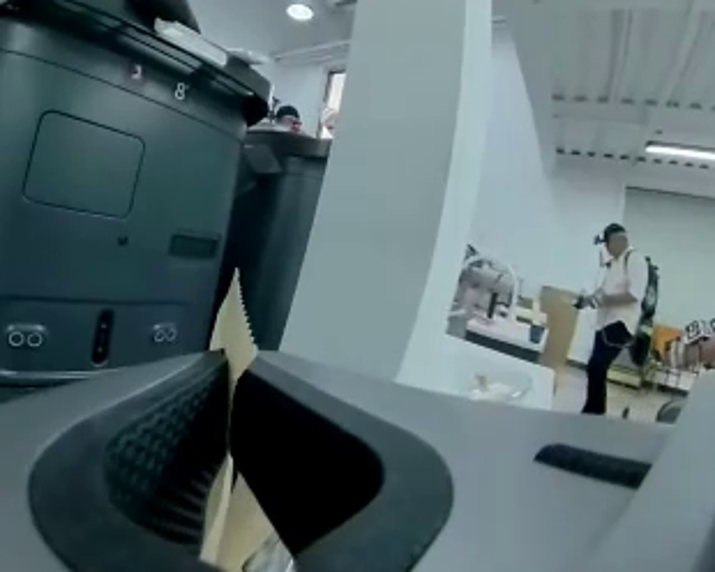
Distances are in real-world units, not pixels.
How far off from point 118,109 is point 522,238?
5.84 meters

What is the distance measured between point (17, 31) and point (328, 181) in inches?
23.12

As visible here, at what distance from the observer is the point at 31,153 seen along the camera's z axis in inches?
10.64

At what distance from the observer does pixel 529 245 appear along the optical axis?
5423mm

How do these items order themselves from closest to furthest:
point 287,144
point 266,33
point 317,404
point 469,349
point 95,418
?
point 95,418
point 317,404
point 287,144
point 469,349
point 266,33

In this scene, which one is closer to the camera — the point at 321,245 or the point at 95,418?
the point at 95,418

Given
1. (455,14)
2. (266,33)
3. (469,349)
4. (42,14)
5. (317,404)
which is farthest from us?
(266,33)

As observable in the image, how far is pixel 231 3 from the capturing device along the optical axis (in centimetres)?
491.2

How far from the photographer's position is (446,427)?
77 mm

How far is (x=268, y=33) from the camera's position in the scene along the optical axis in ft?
19.30

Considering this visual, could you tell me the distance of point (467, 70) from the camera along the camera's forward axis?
1.809 ft

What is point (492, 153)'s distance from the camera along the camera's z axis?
18.095ft

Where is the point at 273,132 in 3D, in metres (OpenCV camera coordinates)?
(-0.216, -0.422, 0.887)

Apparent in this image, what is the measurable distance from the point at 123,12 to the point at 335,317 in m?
0.59

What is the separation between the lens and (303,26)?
5.87 metres

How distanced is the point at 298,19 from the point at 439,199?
24.159 ft

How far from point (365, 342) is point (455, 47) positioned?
1.722 feet

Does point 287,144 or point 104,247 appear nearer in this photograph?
point 104,247

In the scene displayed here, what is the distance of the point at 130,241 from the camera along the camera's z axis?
43.4 centimetres

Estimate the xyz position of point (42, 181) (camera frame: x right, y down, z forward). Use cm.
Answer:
(-37.7, -11.0, 29.4)

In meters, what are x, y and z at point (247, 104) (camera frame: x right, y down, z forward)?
(-0.184, -0.326, 0.552)

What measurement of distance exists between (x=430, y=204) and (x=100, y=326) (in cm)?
54.7

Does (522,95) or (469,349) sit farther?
(522,95)
